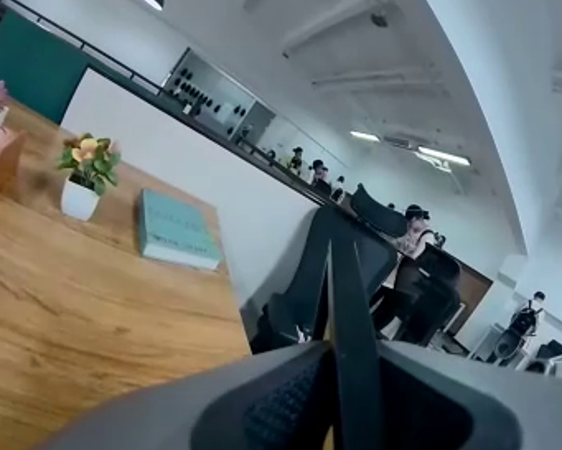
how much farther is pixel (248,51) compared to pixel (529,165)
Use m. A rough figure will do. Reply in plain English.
Pixel (248,51) is farther by 3.1 m.
